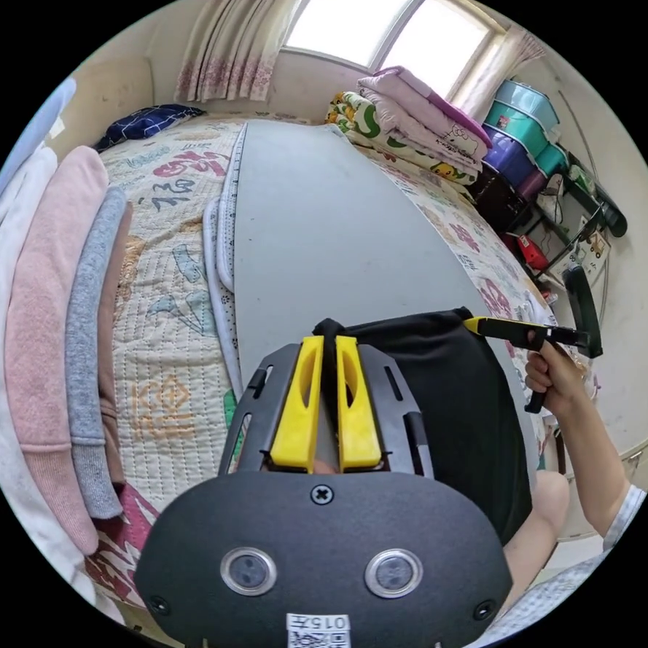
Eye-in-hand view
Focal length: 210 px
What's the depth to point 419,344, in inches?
9 in
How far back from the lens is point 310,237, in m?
0.27 m
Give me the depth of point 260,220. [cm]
26 cm
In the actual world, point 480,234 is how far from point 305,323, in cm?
94 cm
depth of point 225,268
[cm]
21 cm
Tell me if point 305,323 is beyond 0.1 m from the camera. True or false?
true
